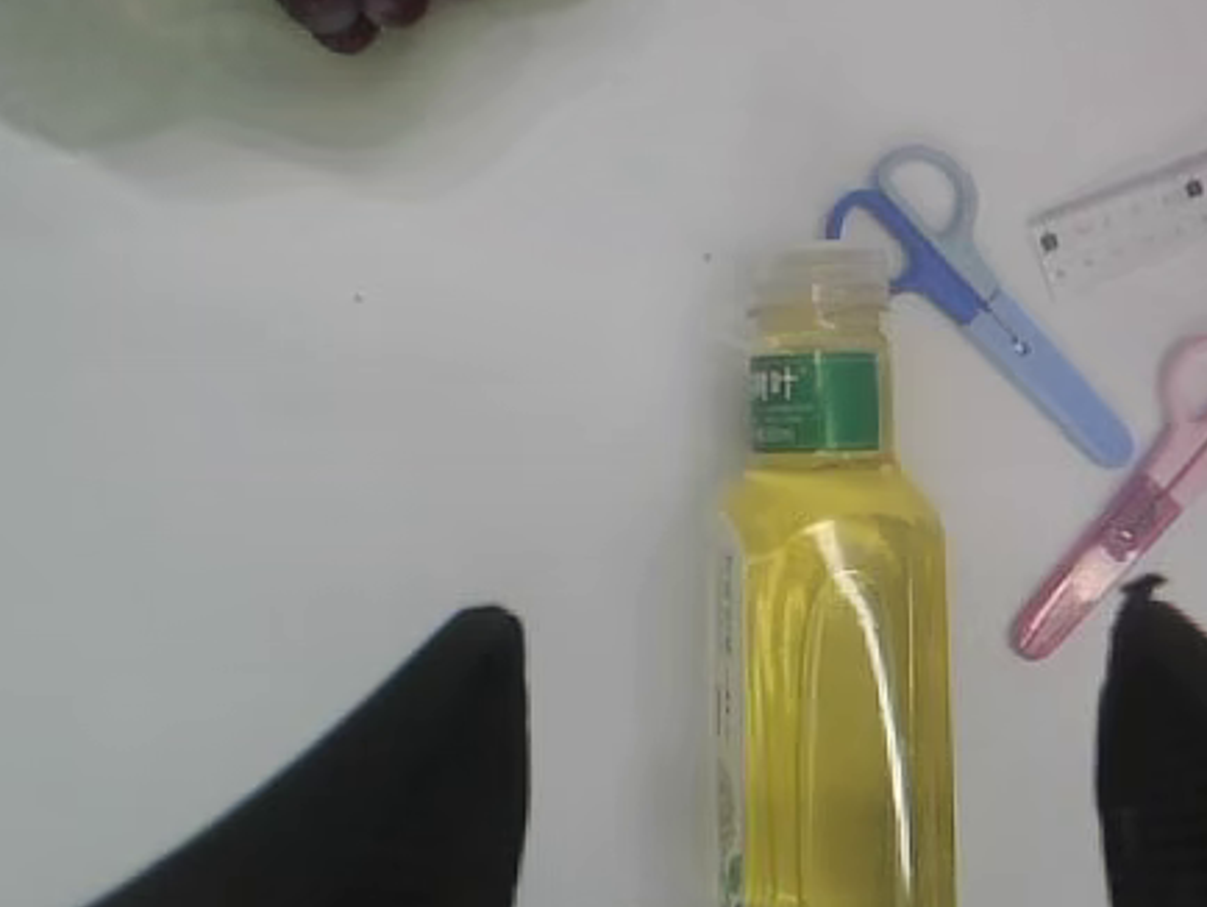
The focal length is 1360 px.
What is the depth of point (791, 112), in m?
0.426
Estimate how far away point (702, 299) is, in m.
0.418
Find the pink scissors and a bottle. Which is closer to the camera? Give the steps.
Pink scissors: pixel (1194, 454), depth ≈ 44.1 cm
Bottle: pixel (830, 566), depth ≈ 36.1 cm
Depths: 36.1 < 44.1
Closer to the camera: bottle
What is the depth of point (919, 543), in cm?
36.7
